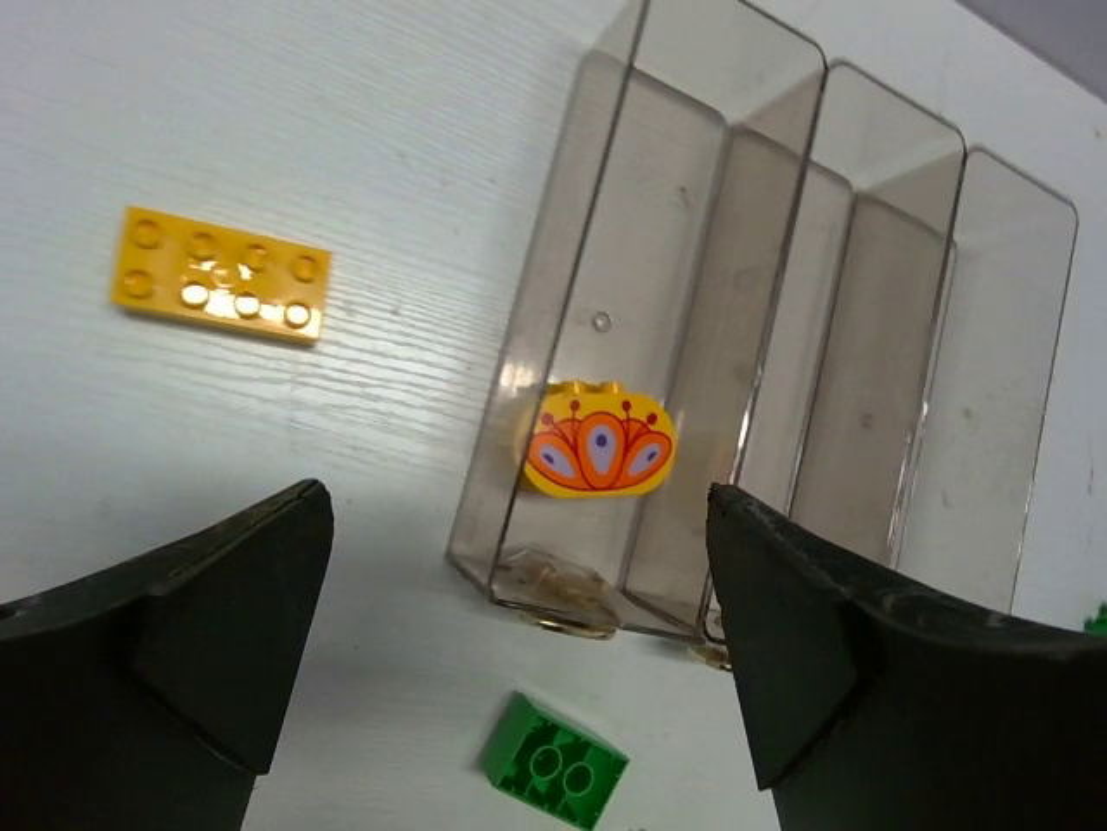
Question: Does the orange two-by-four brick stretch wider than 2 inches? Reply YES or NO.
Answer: NO

